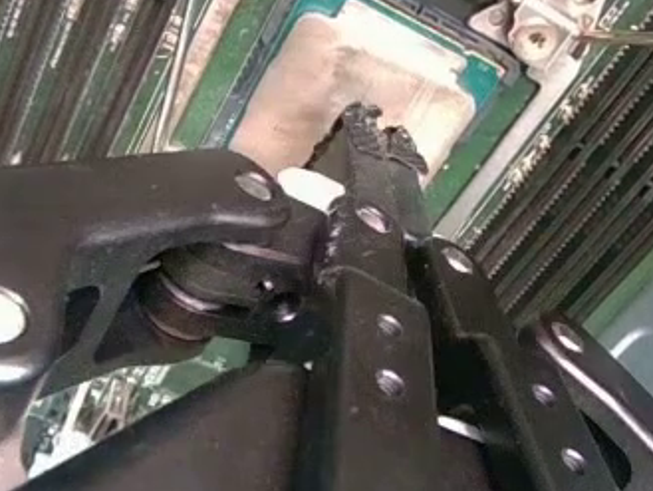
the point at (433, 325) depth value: 11.1cm
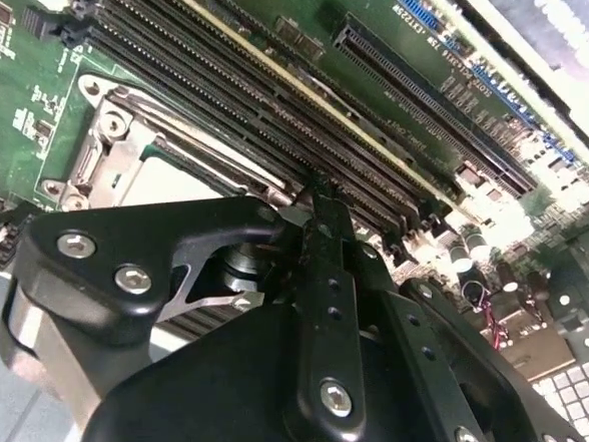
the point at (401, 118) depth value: 14.0cm
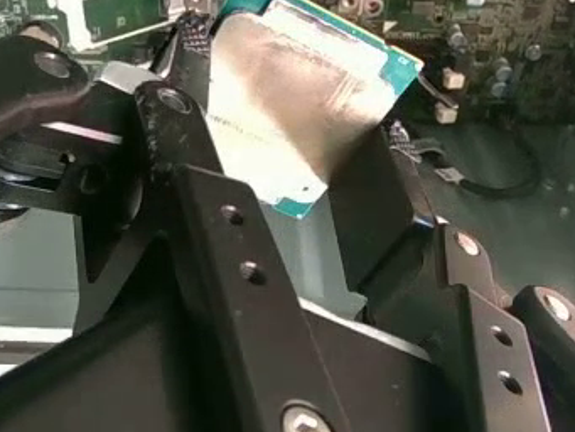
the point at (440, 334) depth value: 9.9cm
